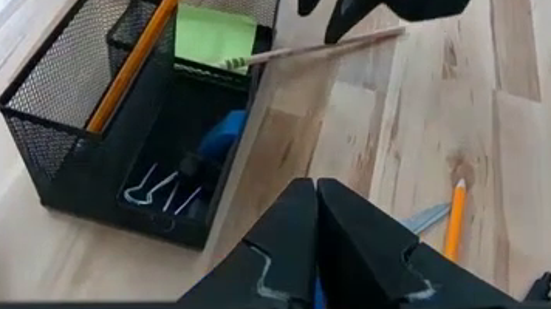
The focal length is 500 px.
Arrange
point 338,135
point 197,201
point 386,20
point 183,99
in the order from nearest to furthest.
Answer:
point 197,201 → point 183,99 → point 338,135 → point 386,20

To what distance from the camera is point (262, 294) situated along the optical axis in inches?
2.38

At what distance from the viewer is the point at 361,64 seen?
412 millimetres

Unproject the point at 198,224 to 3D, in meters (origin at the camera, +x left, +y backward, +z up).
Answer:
(0.043, -0.287, -0.039)

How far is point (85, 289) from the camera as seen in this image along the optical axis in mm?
286

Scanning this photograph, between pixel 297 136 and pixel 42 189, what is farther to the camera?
pixel 297 136

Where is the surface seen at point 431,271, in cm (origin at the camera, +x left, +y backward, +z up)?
(-2.0, -6.6, -1.5)

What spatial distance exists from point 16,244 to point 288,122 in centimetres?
19.2

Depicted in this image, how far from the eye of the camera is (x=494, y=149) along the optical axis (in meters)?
0.381

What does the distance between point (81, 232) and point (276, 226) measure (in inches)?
10.00

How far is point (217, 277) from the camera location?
0.064m

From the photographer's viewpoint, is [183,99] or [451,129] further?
[451,129]

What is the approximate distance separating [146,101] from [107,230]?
8.2cm

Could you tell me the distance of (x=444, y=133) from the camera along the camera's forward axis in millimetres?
382

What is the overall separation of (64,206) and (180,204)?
0.224 ft

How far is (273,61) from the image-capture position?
1.319ft

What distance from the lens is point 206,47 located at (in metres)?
0.392
